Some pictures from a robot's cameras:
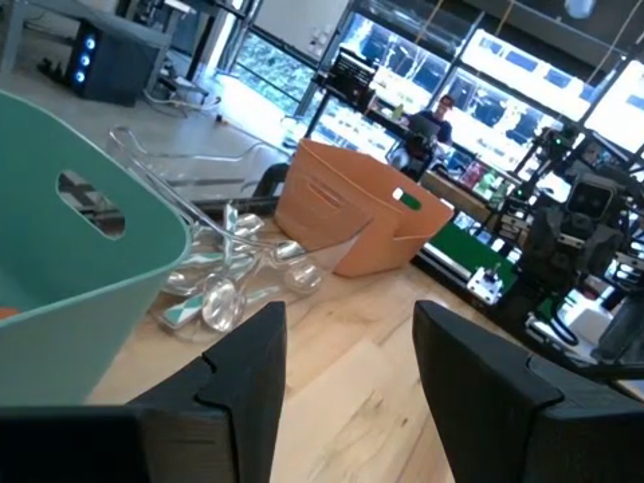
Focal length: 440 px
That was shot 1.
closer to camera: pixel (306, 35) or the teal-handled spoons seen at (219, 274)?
teal-handled spoons seen at (219, 274)

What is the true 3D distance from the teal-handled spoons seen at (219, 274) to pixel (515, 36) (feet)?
16.7

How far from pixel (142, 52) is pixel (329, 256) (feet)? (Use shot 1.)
11.0

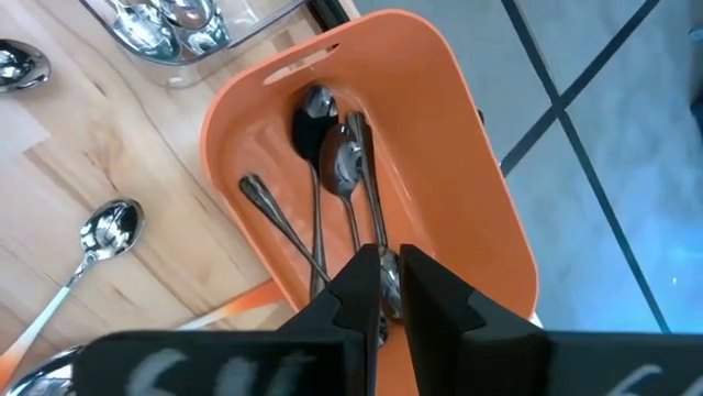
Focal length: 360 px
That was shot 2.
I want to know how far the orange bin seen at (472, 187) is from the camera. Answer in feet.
1.0

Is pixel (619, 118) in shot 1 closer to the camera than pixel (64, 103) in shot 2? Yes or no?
No.

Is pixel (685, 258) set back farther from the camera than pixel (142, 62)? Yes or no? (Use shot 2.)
Yes.

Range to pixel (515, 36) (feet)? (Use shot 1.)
14.8

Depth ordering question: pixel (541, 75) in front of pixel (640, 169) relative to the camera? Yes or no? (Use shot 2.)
Yes.

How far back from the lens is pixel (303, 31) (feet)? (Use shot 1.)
15.8

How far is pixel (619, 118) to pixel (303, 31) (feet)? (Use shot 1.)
11.1

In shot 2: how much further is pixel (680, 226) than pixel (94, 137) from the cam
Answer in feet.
6.8

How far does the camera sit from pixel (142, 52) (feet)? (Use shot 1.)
10.7

